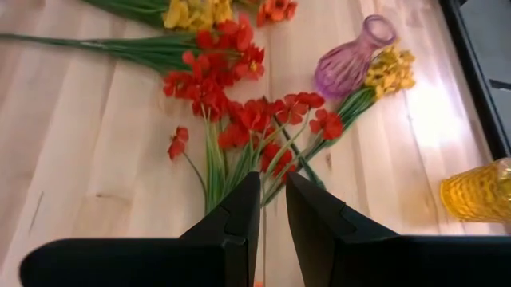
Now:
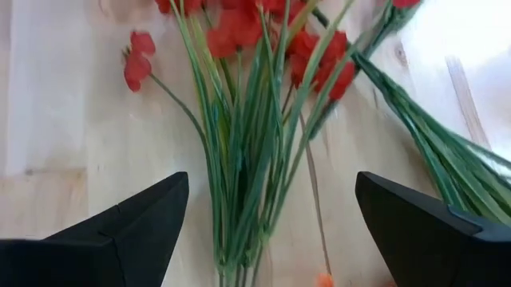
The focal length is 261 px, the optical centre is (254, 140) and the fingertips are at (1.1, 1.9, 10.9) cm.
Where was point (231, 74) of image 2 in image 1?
[227, 158]
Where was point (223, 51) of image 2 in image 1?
[226, 146]
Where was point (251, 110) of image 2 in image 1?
[236, 181]
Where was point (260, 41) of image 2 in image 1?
[247, 144]
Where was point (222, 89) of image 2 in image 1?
[221, 167]
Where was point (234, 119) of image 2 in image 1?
[225, 185]
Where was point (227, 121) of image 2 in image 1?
[221, 186]
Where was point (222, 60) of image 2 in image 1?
[224, 150]
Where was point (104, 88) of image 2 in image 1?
[152, 154]
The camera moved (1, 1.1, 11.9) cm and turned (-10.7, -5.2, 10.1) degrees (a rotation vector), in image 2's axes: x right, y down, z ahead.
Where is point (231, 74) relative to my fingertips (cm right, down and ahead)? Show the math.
Same point in image 1: (227, 158)
Lens distortion: small
Without the rotation = (227, 158) rotated by (10.7, 5.2, -10.1) degrees = (250, 112)
Shift in y = 112 - 74 = 38 px
Pixels from centre = 112 - 140 = -28 px
Depth = (focal length * move down - pixels from centre * move ahead) / shift = (261 * 1.1 - (-28) * 11.9) / 38 = (287.1 - (-333.2)) / 38 = 620.3 / 38 = 16.3 cm
Right of the camera = (x - centre x) * depth / focal length = (231 - 254) * 16.3 / 261 = -1.4 cm
Down from the camera = (y - centre y) * depth / focal length = (74 - 140) * 16.3 / 261 = -4.1 cm
From the fingertips = (right, down, depth) - fingertips = (-1.4, -4.1, 16.3) - (1.1, 1.9, 10.9) = (-2.5, -6.0, 5.4) cm
Between the fingers? no
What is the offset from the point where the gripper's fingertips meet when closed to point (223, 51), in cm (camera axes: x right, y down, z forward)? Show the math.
Same point in image 1: (226, 146)
Lens distortion: small
Without the rotation = (226, 146) rotated by (10.7, 5.2, -10.1) degrees = (247, 100)
Shift in y = 100 - 51 = 49 px
Pixels from centre = 100 - 140 = -40 px
Depth = (focal length * move down - pixels from centre * move ahead) / shift = (261 * 1.1 - (-40) * 11.9) / 49 = (287.1 - (-476)) / 49 = 763.1 / 49 = 15.6 cm
Right of the camera = (x - centre x) * depth / focal length = (223 - 254) * 15.6 / 261 = -1.9 cm
Down from the camera = (y - centre y) * depth / focal length = (51 - 140) * 15.6 / 261 = -5.3 cm
From the fingertips = (right, down, depth) - fingertips = (-1.9, -5.3, 15.6) - (1.1, 1.9, 10.9) = (-3.0, -7.2, 4.7) cm
Between the fingers? no
